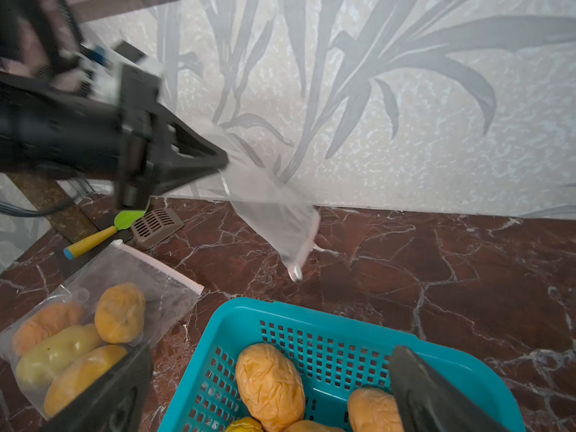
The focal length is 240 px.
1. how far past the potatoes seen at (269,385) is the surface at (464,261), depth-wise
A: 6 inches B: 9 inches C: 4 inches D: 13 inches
A
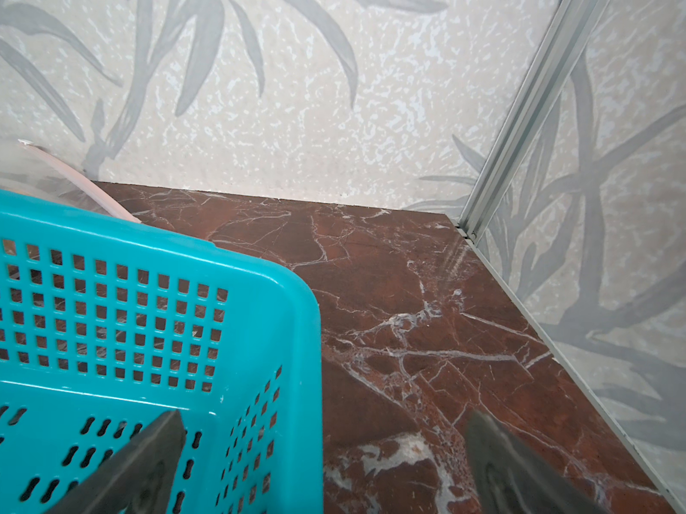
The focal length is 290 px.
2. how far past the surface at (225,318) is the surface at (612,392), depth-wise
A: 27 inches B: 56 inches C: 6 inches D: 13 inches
C
